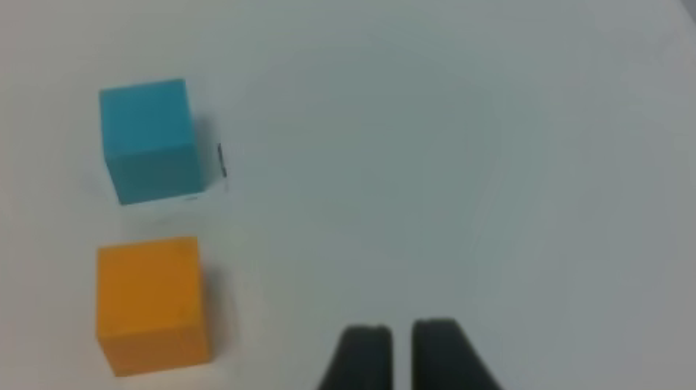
What is the remaining forward travel for the fingers to reach the blue cube seen at (152, 139)?
275 mm
What's the lateral misalignment of the blue cube seen at (152, 139) relative to the jaws?
left: 90 mm
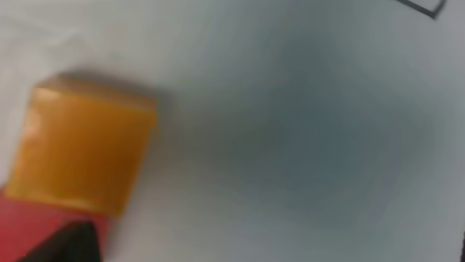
What is the remaining forward travel for the fingers to reach the orange cube seen at (85, 150)?
55 mm
What's the lateral misalignment of the orange cube seen at (85, 150) relative to the jaws?
left: 61 mm
